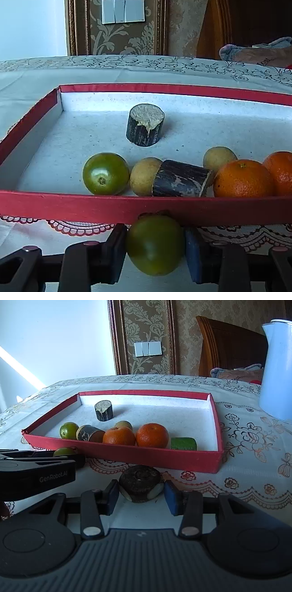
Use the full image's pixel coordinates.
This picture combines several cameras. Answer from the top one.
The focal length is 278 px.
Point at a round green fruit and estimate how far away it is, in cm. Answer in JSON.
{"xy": [154, 245], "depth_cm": 13.4}
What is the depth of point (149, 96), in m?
0.325
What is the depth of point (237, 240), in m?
0.175
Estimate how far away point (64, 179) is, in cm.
22.5
